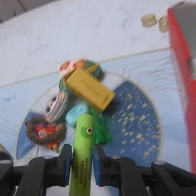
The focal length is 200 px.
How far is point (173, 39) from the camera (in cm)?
24.4
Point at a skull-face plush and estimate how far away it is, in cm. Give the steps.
Location: (56, 106)
Edge pixels: (46, 120), (66, 91)
Apparent size = sqrt((66 - 46)^2 + (120 - 91)^2) = 35 px
Actual size ≈ 5.5 cm
Depth = focal length * actual size / apparent size = 200 * 5.5 / 35 = 31.4 cm
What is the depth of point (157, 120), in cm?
27.8
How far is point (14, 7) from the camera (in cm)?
115.0
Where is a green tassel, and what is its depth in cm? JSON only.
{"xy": [102, 131], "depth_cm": 29.4}
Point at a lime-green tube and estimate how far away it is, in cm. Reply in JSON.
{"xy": [82, 155], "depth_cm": 13.9}
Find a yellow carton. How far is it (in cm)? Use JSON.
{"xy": [90, 86], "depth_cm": 29.4}
